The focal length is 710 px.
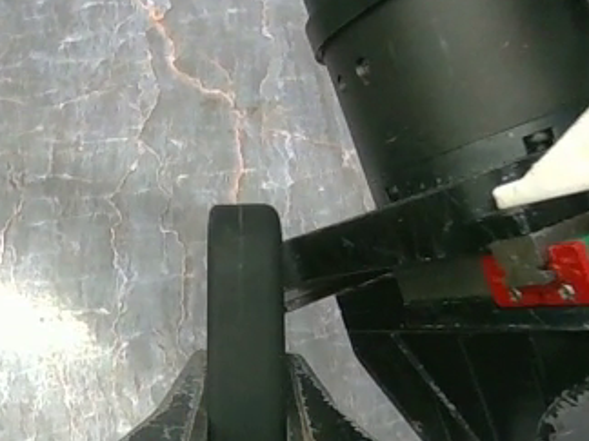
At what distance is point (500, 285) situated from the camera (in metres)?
0.102

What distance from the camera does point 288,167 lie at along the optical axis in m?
0.406

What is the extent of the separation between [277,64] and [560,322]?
1.162ft

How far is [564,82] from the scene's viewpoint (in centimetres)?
11.5

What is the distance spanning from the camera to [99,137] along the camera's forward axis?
389 mm

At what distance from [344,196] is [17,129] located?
0.183m

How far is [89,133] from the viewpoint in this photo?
1.276 feet

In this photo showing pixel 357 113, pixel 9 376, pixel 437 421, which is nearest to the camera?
pixel 357 113

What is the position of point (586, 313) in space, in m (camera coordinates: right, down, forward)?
(0.037, 0.012, 0.090)

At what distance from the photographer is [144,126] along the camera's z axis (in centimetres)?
39.7

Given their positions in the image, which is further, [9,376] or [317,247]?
[9,376]

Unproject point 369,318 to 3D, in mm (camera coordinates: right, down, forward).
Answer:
(18, 23, 166)

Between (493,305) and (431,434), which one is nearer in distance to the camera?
(493,305)

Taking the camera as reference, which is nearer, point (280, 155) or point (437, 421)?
point (437, 421)

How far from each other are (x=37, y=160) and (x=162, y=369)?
0.131 metres

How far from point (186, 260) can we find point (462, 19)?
0.897 ft

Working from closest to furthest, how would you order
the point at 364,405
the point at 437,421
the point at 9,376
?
the point at 437,421, the point at 9,376, the point at 364,405

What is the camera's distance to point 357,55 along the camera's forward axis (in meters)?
0.129

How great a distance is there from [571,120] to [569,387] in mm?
43

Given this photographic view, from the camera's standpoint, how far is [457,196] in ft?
0.337

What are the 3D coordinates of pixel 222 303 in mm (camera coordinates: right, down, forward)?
(-11, 13, 107)

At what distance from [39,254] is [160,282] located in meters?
0.063

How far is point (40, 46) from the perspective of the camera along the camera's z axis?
40.3cm
